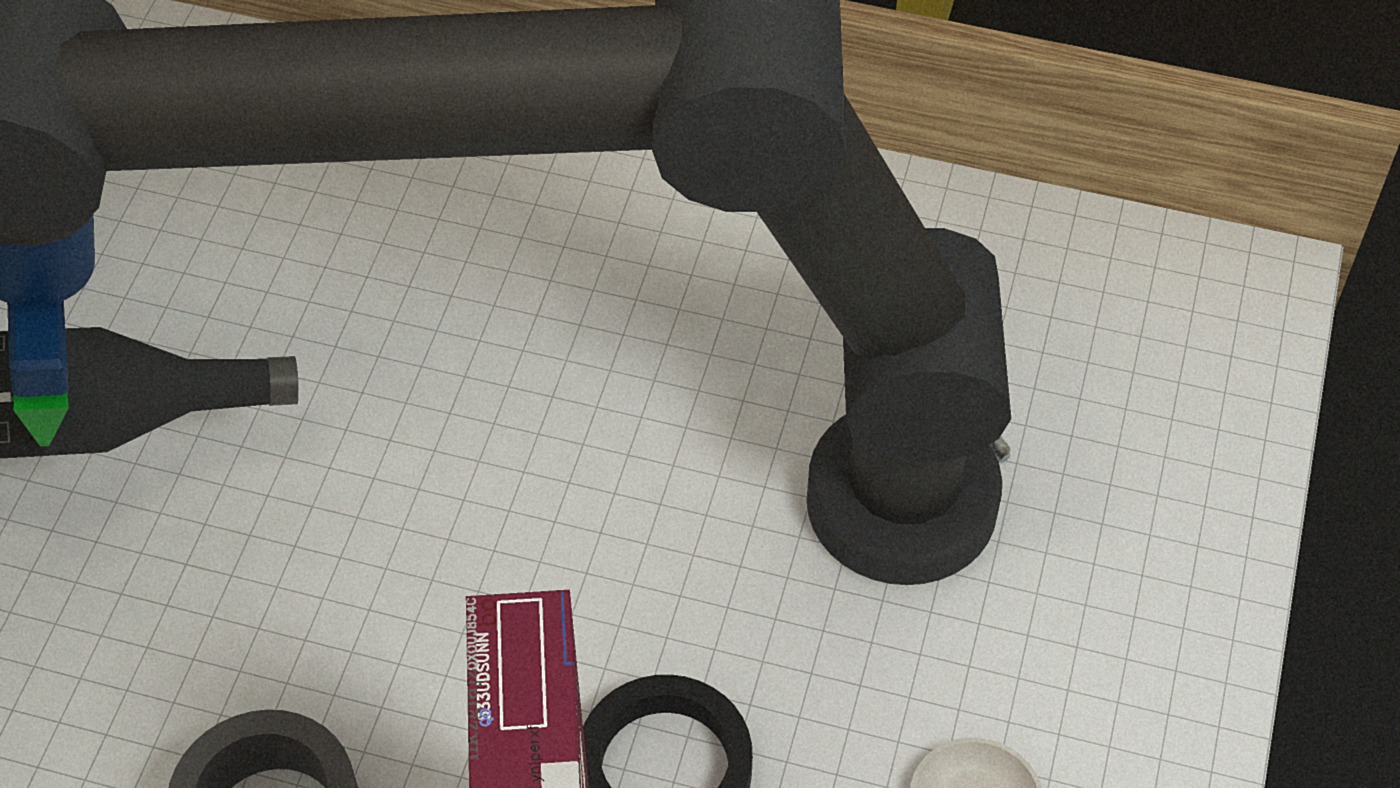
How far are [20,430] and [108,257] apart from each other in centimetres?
27.6

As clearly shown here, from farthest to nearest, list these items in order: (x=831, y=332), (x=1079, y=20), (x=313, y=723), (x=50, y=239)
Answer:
(x=1079, y=20)
(x=831, y=332)
(x=313, y=723)
(x=50, y=239)

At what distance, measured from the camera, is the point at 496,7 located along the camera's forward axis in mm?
1615

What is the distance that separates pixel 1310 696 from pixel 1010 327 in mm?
776

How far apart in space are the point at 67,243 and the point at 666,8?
35.4cm

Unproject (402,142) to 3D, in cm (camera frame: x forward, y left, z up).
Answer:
(111.5, 14.7, 12.4)

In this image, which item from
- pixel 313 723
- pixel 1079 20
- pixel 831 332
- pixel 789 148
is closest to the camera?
pixel 789 148

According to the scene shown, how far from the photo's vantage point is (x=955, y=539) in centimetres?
139.9

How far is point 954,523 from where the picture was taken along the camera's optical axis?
140.6cm

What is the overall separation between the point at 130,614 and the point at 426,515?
0.19m

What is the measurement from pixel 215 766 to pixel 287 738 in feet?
0.15

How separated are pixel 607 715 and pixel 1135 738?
0.32 m

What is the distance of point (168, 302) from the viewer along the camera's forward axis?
154.6 centimetres

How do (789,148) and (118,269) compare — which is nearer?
(789,148)

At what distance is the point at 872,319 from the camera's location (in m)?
1.23

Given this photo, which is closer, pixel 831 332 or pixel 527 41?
pixel 527 41

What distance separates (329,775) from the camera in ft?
4.25

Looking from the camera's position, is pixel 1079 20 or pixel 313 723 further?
pixel 1079 20

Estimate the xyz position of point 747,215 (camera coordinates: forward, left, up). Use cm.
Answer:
(159.0, -3.3, 12.6)

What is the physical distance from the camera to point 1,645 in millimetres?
1396

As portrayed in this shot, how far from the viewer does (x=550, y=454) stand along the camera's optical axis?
4.843 feet

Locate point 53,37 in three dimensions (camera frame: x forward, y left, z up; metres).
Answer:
(1.126, 0.323, 0.178)

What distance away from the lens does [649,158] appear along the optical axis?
162.0 cm
